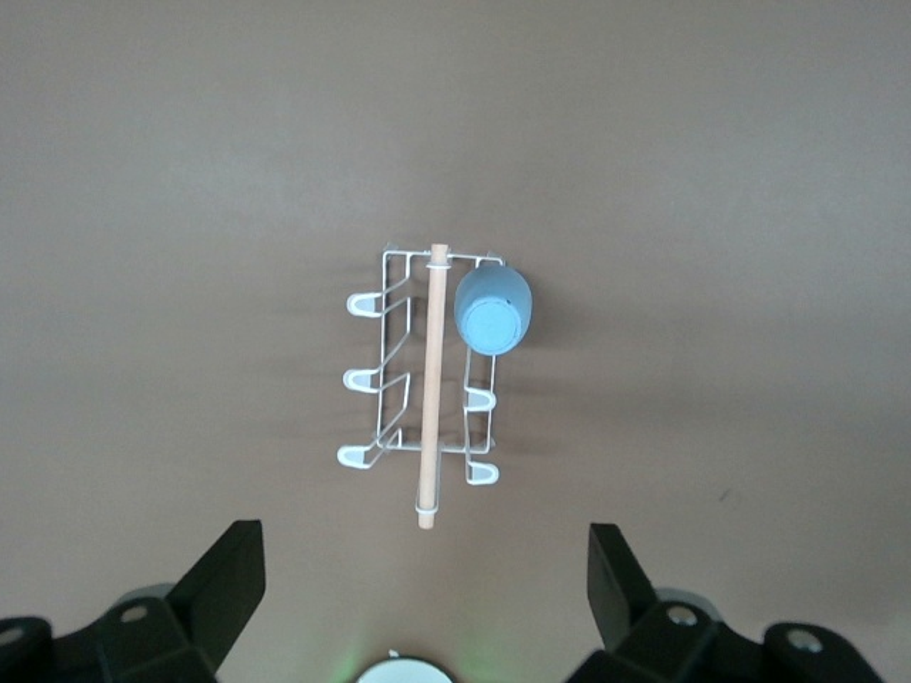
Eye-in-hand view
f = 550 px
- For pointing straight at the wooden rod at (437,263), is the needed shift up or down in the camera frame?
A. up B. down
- A. up
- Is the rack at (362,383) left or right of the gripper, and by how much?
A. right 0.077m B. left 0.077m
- B. left 0.077m
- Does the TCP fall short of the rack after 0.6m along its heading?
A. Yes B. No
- B. No
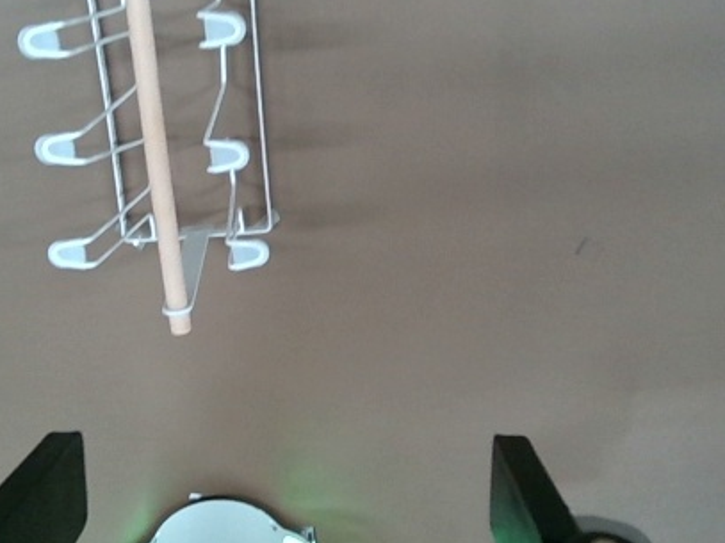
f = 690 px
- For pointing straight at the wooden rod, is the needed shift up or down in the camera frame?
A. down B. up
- B. up
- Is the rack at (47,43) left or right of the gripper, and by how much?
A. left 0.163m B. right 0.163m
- A. left 0.163m
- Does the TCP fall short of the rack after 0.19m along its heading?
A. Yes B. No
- A. Yes
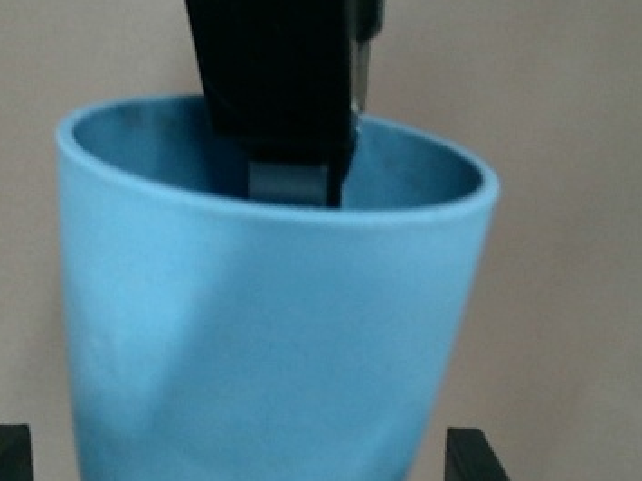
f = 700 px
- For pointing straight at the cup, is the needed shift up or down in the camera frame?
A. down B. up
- B. up
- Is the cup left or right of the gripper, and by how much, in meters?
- Right 0.005m.
